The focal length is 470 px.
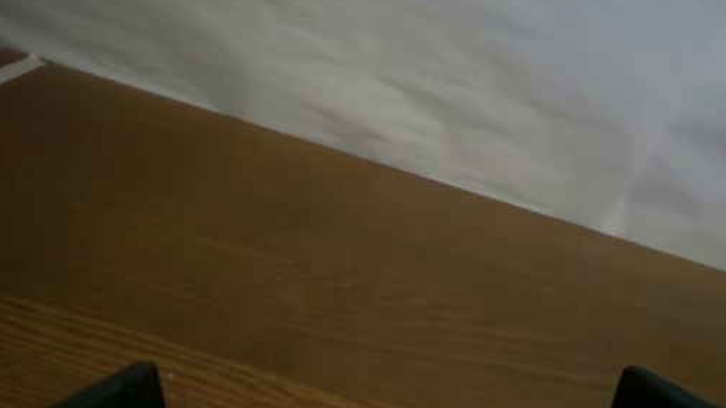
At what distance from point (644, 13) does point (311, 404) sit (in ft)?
1.749

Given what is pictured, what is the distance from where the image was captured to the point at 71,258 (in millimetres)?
351

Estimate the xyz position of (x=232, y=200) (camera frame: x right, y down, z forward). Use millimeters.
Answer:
(-130, -3, 475)

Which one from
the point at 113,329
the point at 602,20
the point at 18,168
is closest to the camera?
the point at 113,329

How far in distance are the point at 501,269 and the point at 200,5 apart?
476 mm

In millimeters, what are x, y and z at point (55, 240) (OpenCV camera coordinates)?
(-234, 28, 364)

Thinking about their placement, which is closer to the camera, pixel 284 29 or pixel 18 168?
pixel 18 168

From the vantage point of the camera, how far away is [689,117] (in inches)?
21.80

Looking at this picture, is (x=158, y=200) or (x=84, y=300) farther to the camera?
(x=158, y=200)

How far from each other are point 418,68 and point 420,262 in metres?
0.259

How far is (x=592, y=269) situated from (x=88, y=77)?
0.699 m

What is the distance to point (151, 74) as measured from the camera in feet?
2.104

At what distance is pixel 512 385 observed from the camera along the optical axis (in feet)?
1.130

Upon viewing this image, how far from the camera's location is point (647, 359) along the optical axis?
0.413m

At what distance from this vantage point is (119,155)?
49.4 cm

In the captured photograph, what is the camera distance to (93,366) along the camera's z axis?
27.9 cm

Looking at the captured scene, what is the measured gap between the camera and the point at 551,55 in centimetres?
55.1
